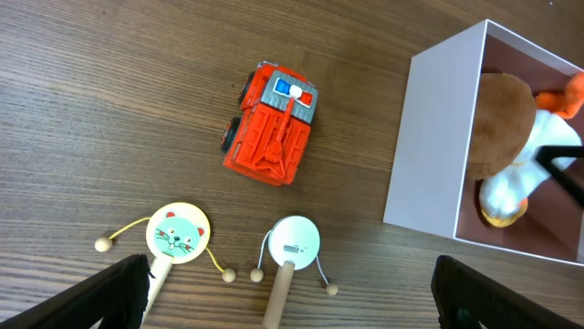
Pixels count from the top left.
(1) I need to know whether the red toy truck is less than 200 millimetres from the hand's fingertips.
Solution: yes
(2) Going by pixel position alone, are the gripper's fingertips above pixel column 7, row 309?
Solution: yes
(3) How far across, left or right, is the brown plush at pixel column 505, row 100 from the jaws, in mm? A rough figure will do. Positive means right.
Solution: +197
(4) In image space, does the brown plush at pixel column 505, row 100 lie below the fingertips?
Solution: no
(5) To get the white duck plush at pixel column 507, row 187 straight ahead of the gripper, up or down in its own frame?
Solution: down
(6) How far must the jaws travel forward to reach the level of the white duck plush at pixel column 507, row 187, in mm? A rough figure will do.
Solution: 210
